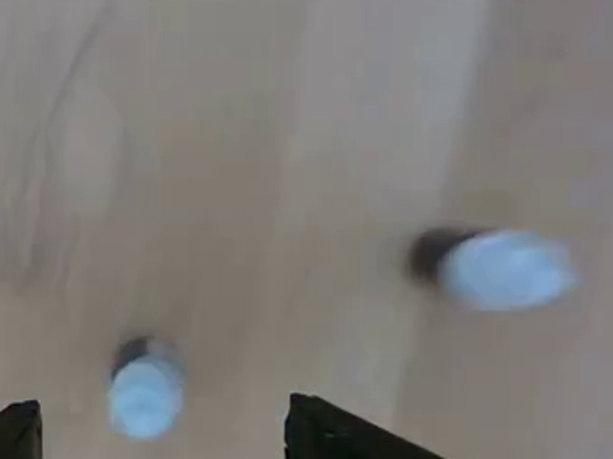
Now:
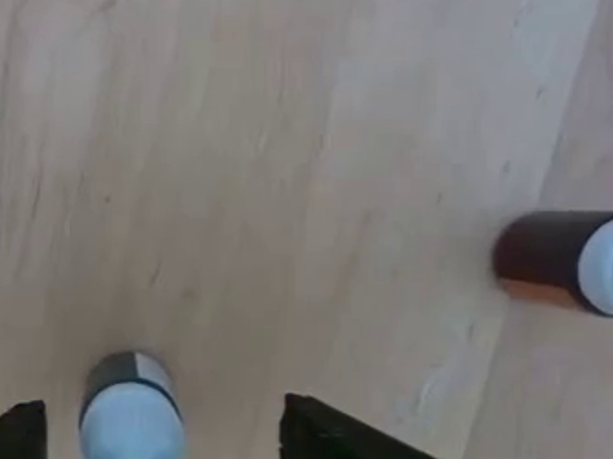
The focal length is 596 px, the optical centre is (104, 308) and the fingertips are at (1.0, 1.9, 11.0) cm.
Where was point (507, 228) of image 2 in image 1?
[419, 240]
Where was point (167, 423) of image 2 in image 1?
[173, 388]
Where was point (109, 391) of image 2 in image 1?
[130, 365]
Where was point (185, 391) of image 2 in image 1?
[185, 364]
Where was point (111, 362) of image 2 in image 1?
[130, 346]
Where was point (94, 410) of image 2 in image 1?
[118, 377]
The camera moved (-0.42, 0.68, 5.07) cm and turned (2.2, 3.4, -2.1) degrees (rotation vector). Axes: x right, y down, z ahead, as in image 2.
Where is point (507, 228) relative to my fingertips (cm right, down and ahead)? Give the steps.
Same point in image 1: (419, 240)
Lens distortion: small
Without the rotation = (419, 240) rotated by (-2.2, -3.4, 2.1) degrees = (376, 275)
Shift in x = 376 - 507 = -131 px
Pixels from centre = 376 - 104 = 272 px
Depth = (focal length · move right - pixels from centre · move ahead) / shift = (596 · (-0.42) - 272 · 5.07) / (-131) = (-250.32 - 1379.04) / (-131) = -1629.36 / (-131) = 12.4 cm
Right of the camera = (x - centre x) · depth / focal length = (507 - 104) · 12.4 / 596 = 8.4 cm
Down from the camera = (y - centre y) · depth / focal length = (228 - 308) · 12.4 / 596 = -1.7 cm
From the fingertips = (right, down, depth) - fingertips = (8.4, -1.7, 12.4) - (1.0, 1.9, 11.0) = (7.4, -3.6, 1.4) cm
Between the fingers? no
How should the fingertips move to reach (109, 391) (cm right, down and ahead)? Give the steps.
Same point in image 1: (130, 365)
Lens distortion: small, but there's too little parallax to triangulate reliably
Depth by eye ≈ 10.3 cm
Right of the camera = (x - centre x) · depth / focal length = (109 - 104) · 10.3 / 596 = 0.1 cm
Down from the camera = (y - centre y) · depth / focal length = (391 - 308) · 10.3 / 596 = 1.4 cm
From the fingertips = (right, down, depth) - fingertips = (0.1, 1.4, 10.3) - (1.0, 1.9, 11.0) = (-0.9, -0.5, -0.7) cm
Between the fingers? yes
